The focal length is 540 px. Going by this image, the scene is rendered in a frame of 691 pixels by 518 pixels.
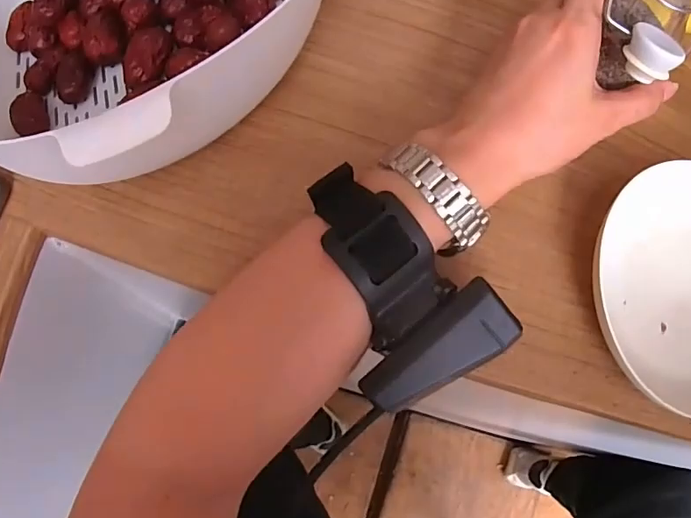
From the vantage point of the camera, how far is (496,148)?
0.213 meters

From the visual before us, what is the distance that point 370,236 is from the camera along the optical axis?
8.13 inches

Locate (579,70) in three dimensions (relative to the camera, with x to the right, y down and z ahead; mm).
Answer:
(97, -83, 207)

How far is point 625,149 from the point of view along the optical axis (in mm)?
292

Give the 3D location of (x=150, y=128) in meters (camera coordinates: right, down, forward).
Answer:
(-0.071, -0.047, 0.181)

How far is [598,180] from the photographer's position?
0.286 metres

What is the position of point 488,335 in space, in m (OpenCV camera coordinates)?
(0.058, 0.031, 0.215)

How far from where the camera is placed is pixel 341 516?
909 millimetres

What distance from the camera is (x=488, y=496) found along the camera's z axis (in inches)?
36.28

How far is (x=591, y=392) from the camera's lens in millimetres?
250

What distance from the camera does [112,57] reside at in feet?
0.921

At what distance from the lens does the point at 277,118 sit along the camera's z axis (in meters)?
0.289
